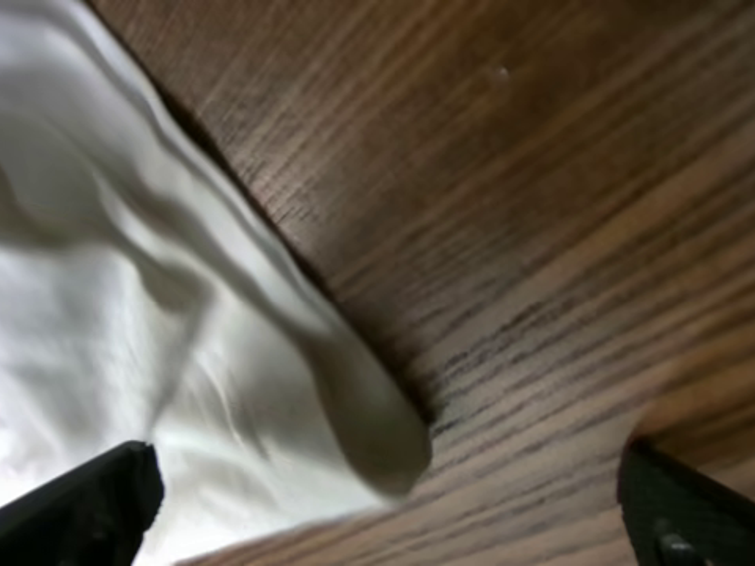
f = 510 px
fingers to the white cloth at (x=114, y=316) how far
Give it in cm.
6.9 centimeters.
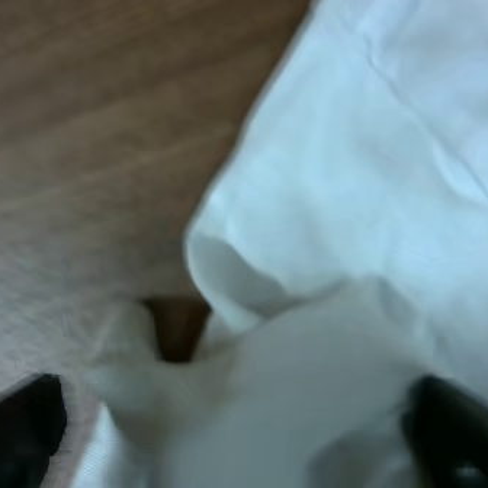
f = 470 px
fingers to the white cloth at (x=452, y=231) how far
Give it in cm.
5.6 centimeters.
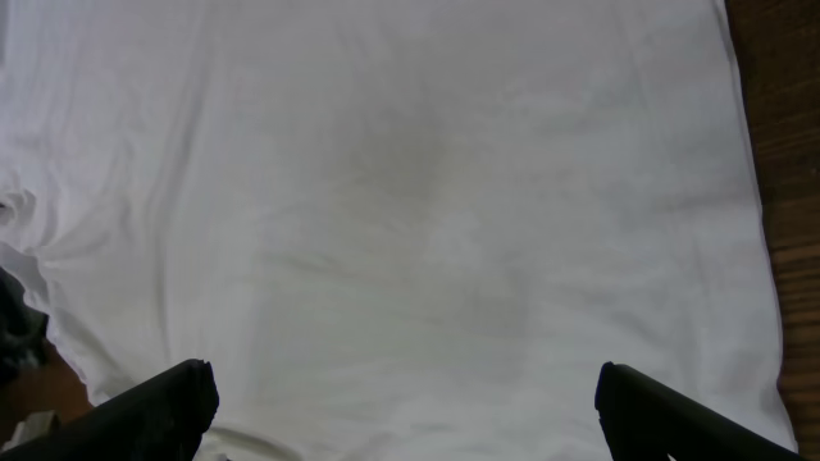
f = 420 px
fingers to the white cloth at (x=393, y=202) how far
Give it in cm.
13.8 centimeters.
